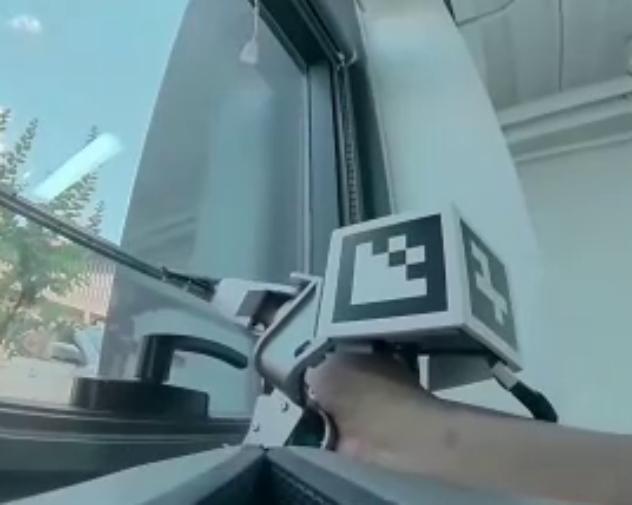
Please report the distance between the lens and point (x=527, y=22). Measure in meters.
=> Approximately 1.633 meters.
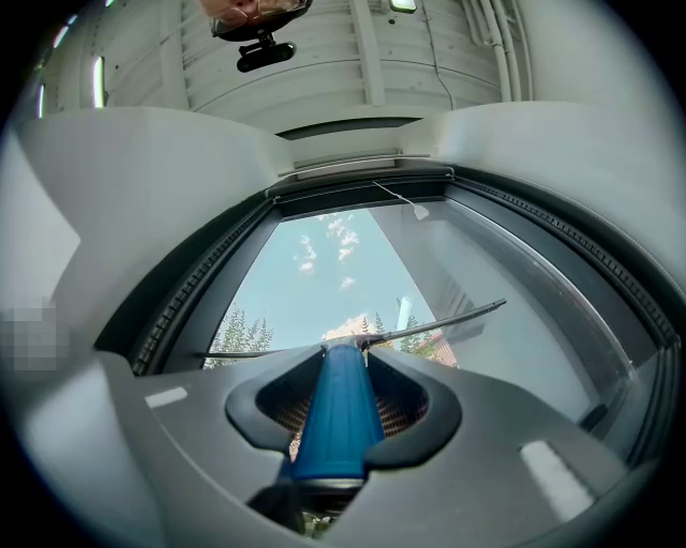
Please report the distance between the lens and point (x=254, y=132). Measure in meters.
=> Approximately 0.440 meters.
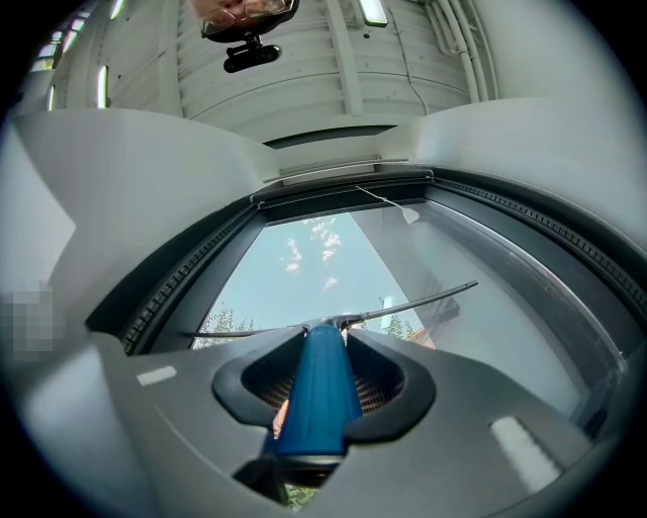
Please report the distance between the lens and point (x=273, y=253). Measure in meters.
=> Approximately 0.407 meters.
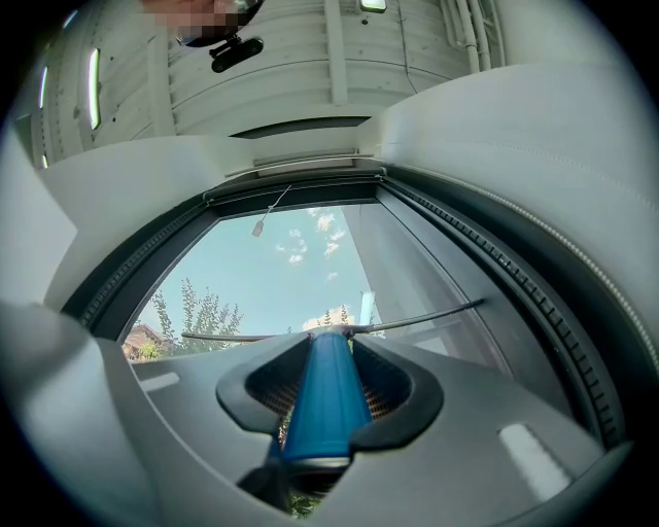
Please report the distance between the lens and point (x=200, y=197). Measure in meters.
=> Approximately 0.474 meters.
